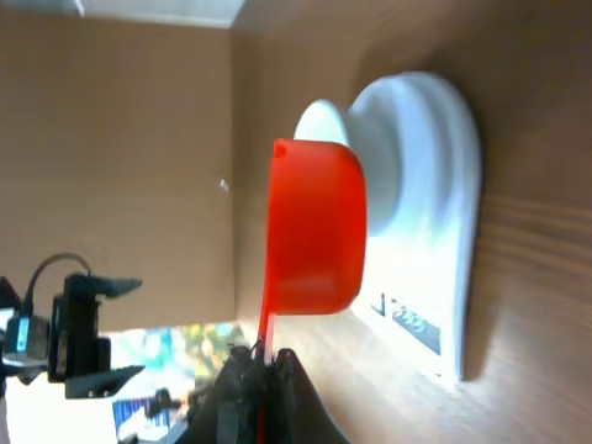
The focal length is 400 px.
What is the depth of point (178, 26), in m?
1.029
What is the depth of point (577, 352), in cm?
20.7
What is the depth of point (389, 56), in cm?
36.2
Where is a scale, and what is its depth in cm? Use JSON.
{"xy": [406, 130], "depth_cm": 27.4}
